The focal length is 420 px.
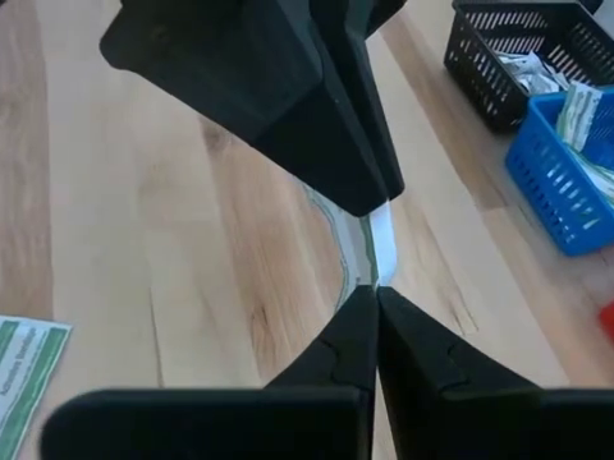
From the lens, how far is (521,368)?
23.6 cm

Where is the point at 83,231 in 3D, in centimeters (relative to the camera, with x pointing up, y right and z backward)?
(-0.1, -11.8, -22.8)

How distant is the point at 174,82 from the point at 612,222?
25.4 cm

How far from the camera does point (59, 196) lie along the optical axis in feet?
0.776

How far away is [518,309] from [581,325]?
0.047 metres

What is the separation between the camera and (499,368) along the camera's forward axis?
6.2 cm

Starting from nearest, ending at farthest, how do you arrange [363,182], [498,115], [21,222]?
[363,182], [21,222], [498,115]

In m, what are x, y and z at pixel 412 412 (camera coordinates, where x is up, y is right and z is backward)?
(-0.032, 0.018, -0.070)

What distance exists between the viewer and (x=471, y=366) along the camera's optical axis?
0.207 feet

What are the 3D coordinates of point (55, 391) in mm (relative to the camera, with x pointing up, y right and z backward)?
(-71, -110, -189)

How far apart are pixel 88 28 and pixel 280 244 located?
0.706 ft

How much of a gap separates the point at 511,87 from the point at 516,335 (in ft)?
0.594

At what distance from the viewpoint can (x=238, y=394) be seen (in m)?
0.036

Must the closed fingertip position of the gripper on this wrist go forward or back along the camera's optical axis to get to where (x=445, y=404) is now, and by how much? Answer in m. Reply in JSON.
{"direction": "back", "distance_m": 0.053}

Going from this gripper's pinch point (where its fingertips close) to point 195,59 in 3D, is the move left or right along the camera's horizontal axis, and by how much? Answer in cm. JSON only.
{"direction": "left", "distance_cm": 4.8}

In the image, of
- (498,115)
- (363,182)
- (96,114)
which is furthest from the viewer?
(498,115)

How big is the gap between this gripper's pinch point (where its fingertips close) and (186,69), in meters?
0.080

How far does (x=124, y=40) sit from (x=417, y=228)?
210 mm

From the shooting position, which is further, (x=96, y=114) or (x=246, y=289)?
(x=96, y=114)

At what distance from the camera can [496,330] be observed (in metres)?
0.246

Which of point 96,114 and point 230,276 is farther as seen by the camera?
point 96,114

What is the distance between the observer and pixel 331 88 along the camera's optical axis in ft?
0.345

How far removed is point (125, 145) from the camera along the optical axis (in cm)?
26.2

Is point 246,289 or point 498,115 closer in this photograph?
point 246,289

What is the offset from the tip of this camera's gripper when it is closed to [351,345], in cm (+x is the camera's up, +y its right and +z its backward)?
(-0.1, -1.1, 3.6)

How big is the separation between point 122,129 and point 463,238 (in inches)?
9.18

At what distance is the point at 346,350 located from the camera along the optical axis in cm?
7.0
